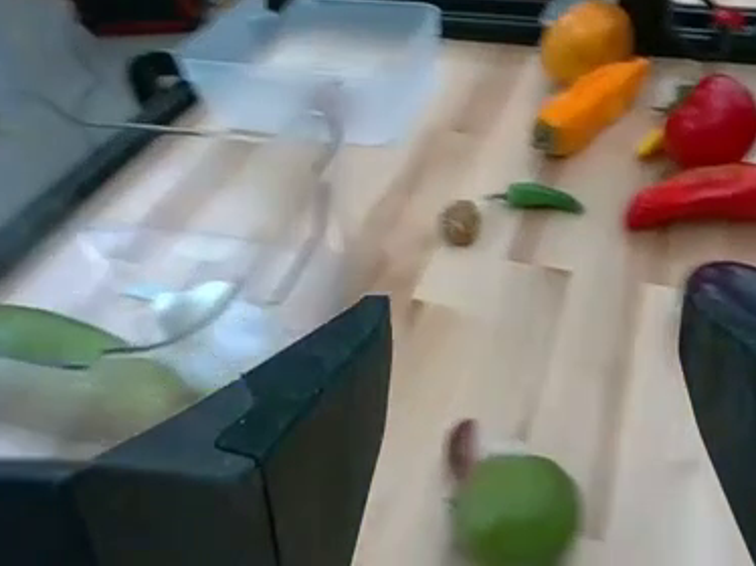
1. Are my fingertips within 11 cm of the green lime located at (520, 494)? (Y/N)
N.
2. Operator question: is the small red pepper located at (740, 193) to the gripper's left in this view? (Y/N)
N.
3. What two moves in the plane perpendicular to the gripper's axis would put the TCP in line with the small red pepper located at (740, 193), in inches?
5.9 in to the right, 2.9 in down.
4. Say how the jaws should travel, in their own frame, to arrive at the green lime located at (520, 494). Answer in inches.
0.2 in to the right, 5.5 in down, 4.2 in forward.
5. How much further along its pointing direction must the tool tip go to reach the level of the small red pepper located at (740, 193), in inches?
11.3 in.
